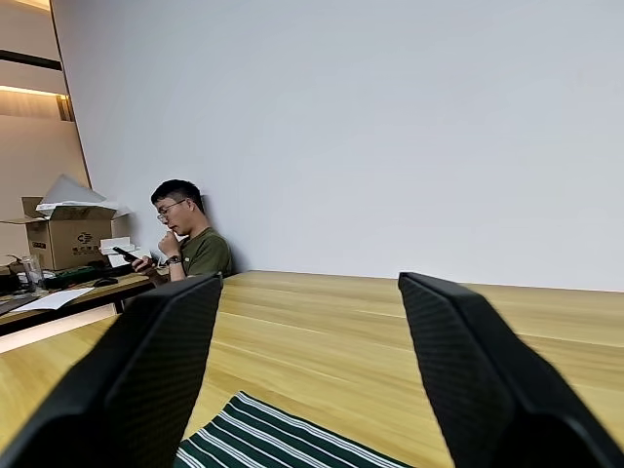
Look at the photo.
Question: I need to know: is pixel 451,105 over 1000 mm from the camera? Return JSON.
Answer: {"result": false}

Question: Point to any box, then give the depth in millimeters. Return JSON.
Answer: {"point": [64, 239], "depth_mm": 1440}

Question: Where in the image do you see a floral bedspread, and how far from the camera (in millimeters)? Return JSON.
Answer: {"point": null, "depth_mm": null}

